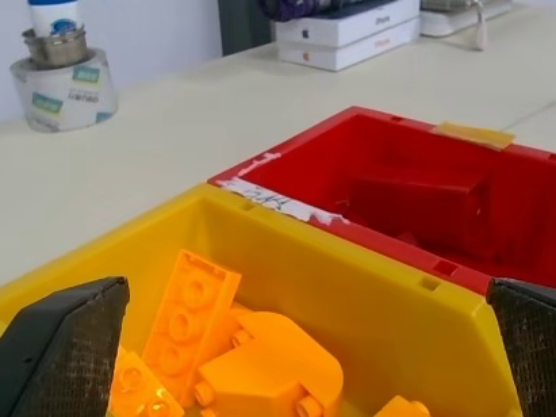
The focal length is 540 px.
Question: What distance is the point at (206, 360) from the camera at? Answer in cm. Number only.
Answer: 22.4

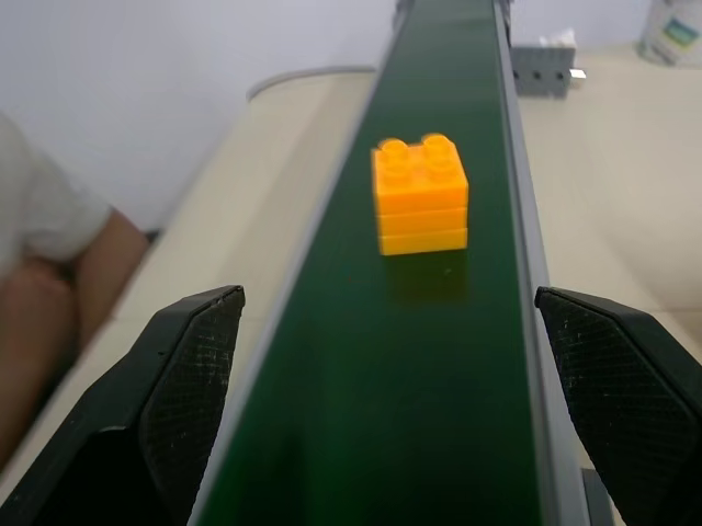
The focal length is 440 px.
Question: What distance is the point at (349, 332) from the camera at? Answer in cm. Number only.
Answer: 14.0

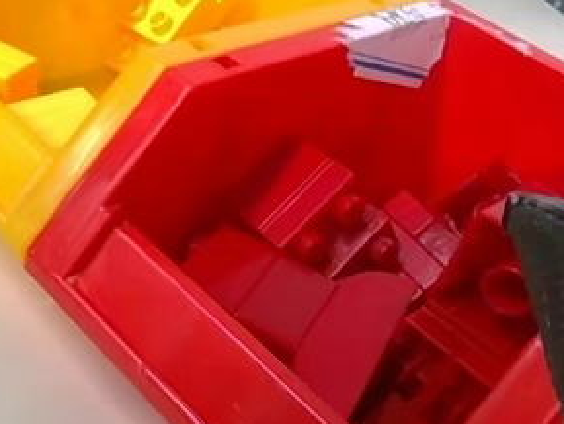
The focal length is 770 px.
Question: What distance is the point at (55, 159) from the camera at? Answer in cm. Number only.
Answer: 19.5

